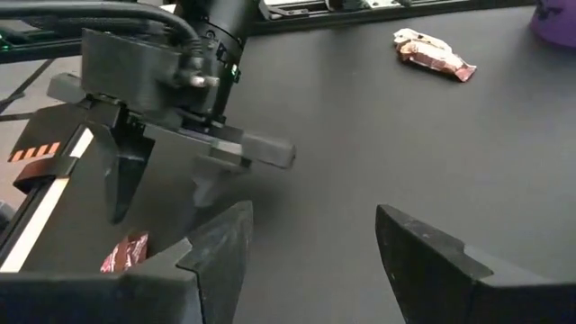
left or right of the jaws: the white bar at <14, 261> left
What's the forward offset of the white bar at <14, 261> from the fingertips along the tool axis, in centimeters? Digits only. 10
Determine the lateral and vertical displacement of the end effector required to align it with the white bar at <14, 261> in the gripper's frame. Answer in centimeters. left: 24, down: 10
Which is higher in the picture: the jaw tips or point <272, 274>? the jaw tips
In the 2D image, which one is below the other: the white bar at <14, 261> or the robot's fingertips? the white bar at <14, 261>
